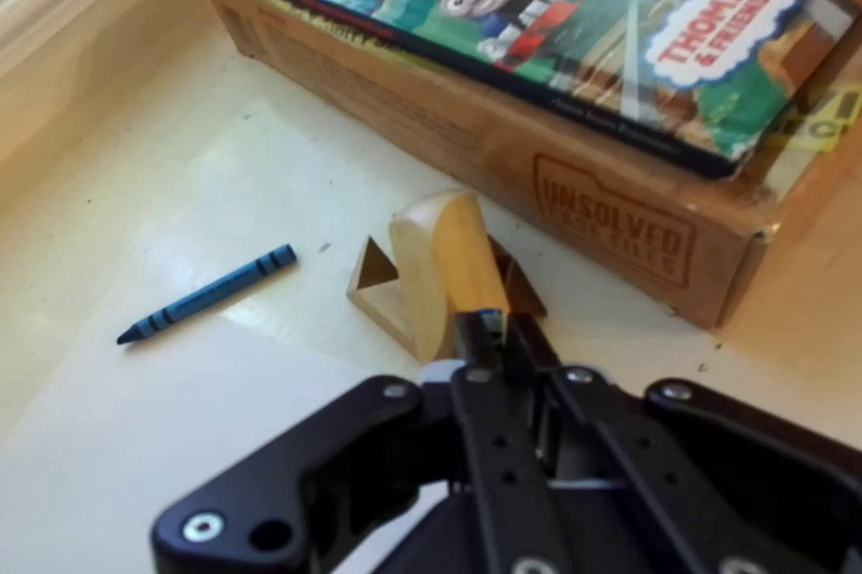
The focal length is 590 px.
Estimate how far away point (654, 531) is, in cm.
8.0
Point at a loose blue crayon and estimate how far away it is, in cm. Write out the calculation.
Location: (206, 295)
Opposite edges: (117, 342), (293, 251)
Apparent size = √((293 - 117)² + (342 - 251)²) = 198 px
Actual size ≈ 8.5 cm
Depth = focal length × actual size / apparent size = 590 × 8.5 / 198 = 25.3 cm
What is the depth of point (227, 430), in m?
0.223
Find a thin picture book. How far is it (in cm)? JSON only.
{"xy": [590, 71], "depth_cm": 18.0}
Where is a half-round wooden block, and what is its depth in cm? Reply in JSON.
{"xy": [461, 256], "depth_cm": 17.3}
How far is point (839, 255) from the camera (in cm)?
19.4
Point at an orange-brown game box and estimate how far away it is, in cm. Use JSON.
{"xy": [477, 143], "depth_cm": 21.2}
